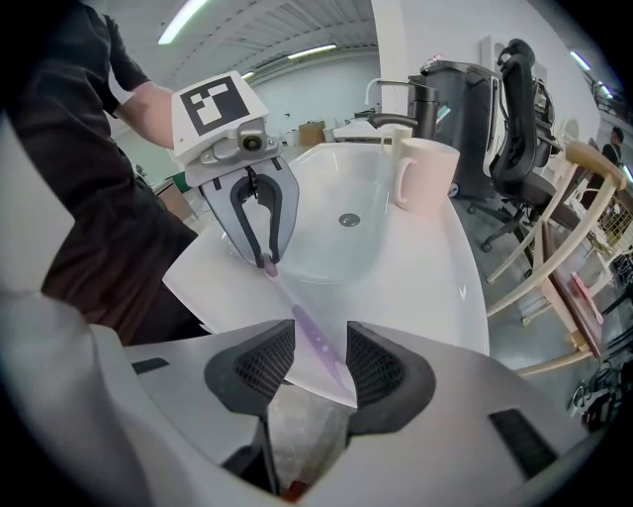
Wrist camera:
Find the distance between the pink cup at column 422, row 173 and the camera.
About 15.1 cm
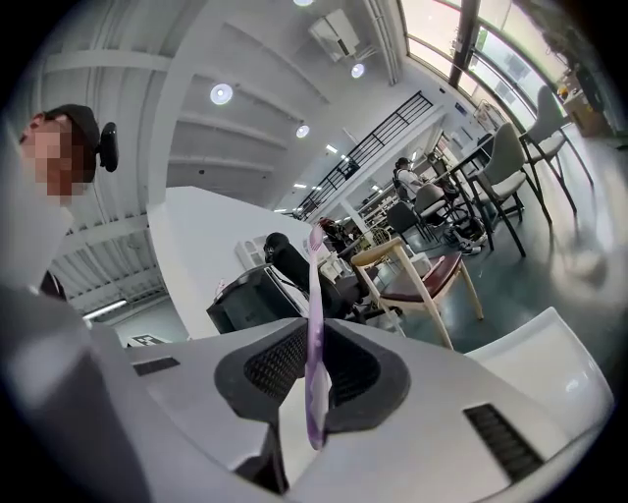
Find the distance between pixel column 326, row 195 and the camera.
About 636.4 cm
